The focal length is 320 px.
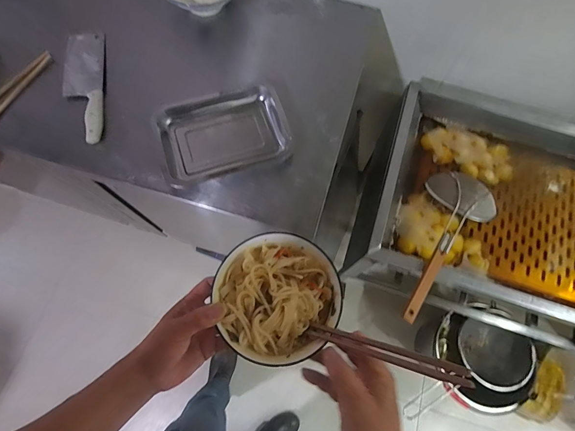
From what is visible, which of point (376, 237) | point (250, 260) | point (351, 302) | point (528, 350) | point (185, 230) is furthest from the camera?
point (185, 230)

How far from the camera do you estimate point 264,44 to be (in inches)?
33.48

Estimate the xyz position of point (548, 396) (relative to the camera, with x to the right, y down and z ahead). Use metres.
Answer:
(0.988, 0.683, 1.233)

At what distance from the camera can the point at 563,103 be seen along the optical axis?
34.08 inches

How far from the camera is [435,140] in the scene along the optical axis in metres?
0.85

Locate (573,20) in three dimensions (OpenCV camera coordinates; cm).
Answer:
(65.8, -44.7, 74.7)

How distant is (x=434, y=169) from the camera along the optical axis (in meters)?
0.87

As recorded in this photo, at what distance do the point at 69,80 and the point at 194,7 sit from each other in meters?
0.32

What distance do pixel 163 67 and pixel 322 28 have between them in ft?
1.37

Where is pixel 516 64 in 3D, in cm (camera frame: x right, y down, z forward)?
(59.2, -39.1, 83.9)

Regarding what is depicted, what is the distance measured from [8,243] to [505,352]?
6.478 ft

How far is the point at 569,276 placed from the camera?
768mm

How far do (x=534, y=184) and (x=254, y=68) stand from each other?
79.8cm

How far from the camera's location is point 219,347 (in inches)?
15.96

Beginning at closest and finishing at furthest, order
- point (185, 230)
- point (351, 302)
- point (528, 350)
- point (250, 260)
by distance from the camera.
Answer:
1. point (250, 260)
2. point (528, 350)
3. point (351, 302)
4. point (185, 230)

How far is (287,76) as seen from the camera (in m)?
0.88

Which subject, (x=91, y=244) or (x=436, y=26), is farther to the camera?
(x=91, y=244)

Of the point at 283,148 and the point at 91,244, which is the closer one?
the point at 283,148

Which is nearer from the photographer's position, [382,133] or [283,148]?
[283,148]

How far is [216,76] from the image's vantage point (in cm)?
87.9

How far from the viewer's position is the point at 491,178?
82.7 cm

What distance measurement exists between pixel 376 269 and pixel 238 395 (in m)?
0.71

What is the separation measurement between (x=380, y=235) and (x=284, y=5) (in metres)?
0.61
